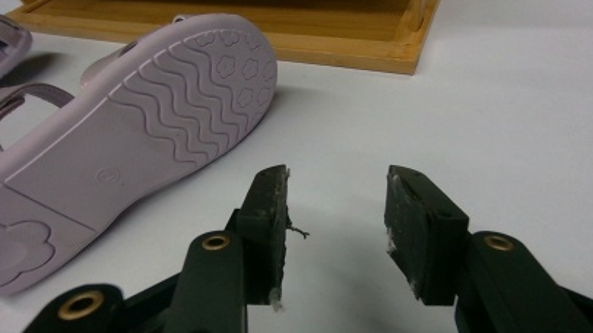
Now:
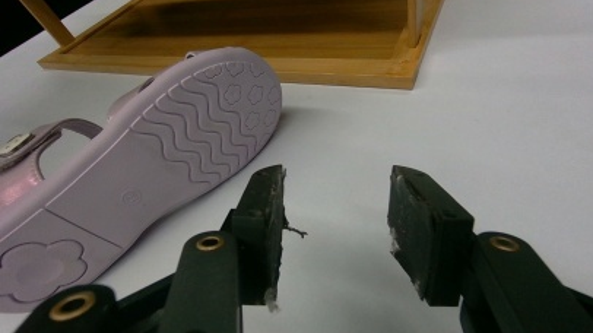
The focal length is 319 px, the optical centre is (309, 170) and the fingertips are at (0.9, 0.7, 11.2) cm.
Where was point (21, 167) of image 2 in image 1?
out of view
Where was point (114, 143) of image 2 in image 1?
[90, 113]
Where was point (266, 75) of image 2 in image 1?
[262, 48]
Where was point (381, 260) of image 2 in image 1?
[379, 254]
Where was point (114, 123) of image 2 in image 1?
[89, 90]
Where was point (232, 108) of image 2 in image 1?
[225, 82]
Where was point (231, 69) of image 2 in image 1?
[225, 38]
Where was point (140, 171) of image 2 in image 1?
[119, 146]
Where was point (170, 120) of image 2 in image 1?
[155, 90]
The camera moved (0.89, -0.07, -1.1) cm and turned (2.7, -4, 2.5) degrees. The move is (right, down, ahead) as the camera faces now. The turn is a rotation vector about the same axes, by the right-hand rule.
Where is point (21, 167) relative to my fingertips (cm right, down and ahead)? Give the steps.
Match in image 1: out of view, so can't triangulate
Estimated depth ≈ 14.5 cm
Right of the camera = (x - centre x) * depth / focal length = (21 - 309) * 14.5 / 319 = -13.1 cm
Down from the camera = (y - centre y) * depth / focal length = (167 - 170) * 14.5 / 319 = -0.1 cm
Offset = (right, down, depth) - fingertips = (-13.1, -0.1, 14.5) - (0.9, 0.7, 11.2) = (-14.0, -0.8, 3.3) cm
Is that point where the fingertips would close? no
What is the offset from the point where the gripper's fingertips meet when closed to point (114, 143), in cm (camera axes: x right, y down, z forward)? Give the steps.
Match in image 1: (90, 113)
Lens distortion: small
With the camera's turn undone = (90, 113) rotated by (-2.7, 4, -2.5) degrees = (121, 139)
Parallax in x = 121 - 114 = 7 px, too small to triangulate
Estimated depth ≈ 13.9 cm
Right of the camera = (x - centre x) * depth / focal length = (114 - 309) * 13.9 / 319 = -8.5 cm
Down from the camera = (y - centre y) * depth / focal length = (143 - 170) * 13.9 / 319 = -1.2 cm
Offset = (right, down, depth) - fingertips = (-8.5, -1.2, 13.9) - (0.9, 0.7, 11.2) = (-9.4, -1.9, 2.7) cm
Is that point where the fingertips would close? no
